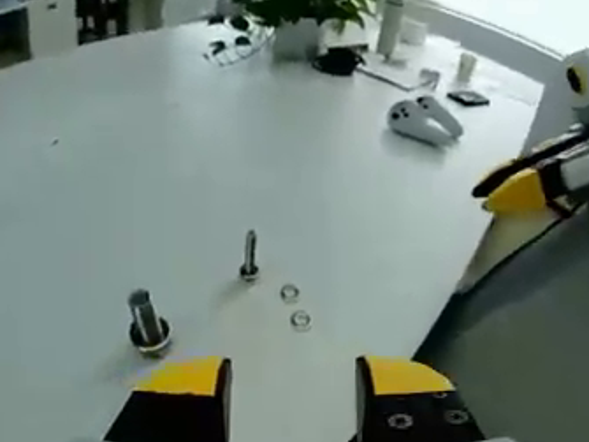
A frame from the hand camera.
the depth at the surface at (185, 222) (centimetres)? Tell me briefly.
The surface at (185, 222) sits 42.9 centimetres from the camera.
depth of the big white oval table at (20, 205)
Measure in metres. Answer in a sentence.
In camera coordinates, the big white oval table at (20, 205) has a depth of 0.400 metres.
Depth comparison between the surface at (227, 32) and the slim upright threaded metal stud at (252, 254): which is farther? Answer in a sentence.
Comparing how far the surface at (227, 32) and the slim upright threaded metal stud at (252, 254) are from the camera, the farther is the surface at (227, 32).
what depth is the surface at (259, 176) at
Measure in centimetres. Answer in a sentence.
Looking through the camera, the surface at (259, 176) is about 51.9 centimetres away.
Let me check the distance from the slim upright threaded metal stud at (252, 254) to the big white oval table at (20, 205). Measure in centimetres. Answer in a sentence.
The estimated distance from the big white oval table at (20, 205) to the slim upright threaded metal stud at (252, 254) is 33.2 centimetres.
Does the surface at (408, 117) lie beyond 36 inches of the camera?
No.
